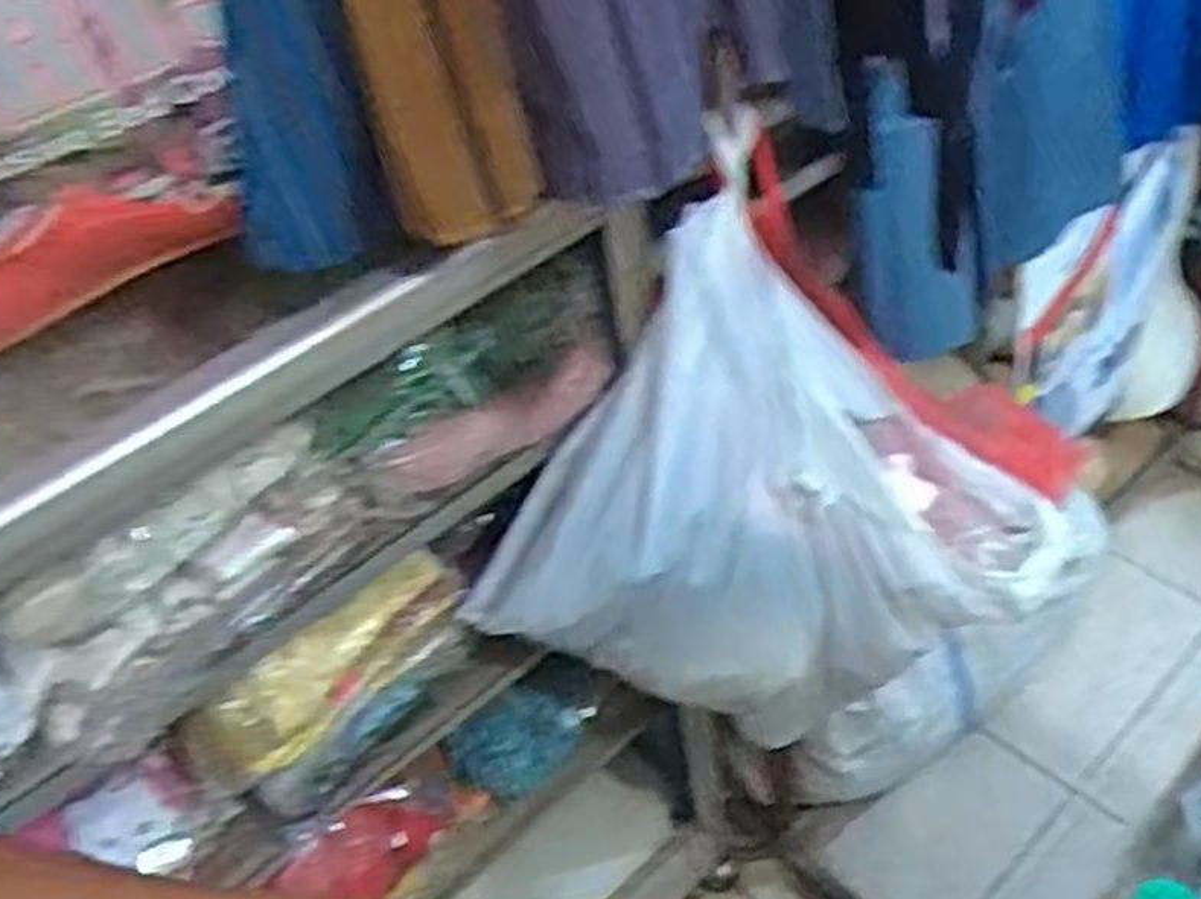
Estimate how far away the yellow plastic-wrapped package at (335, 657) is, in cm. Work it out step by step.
Opposite edges: (197, 776), (458, 576)
Real size ≈ 26.3 cm
Size in pixels = √((458 − 197)² + (776 − 576)²) = 329 px
Focal length ≈ 1210 px
Depth = focal length × real size / size in pixels = 1210 × 26.3 / 329 = 96.7 cm
